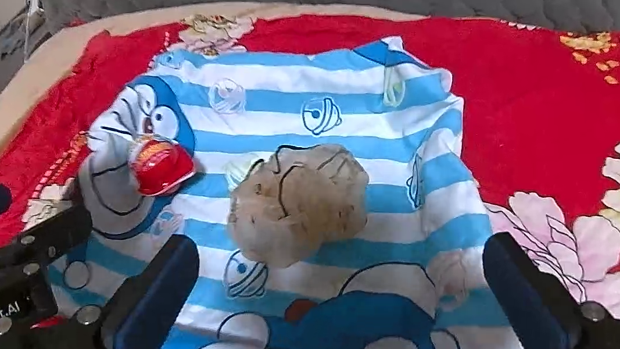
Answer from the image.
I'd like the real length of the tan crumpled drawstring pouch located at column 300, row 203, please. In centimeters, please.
10.7 cm

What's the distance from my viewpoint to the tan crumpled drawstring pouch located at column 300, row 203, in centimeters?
22.2 cm

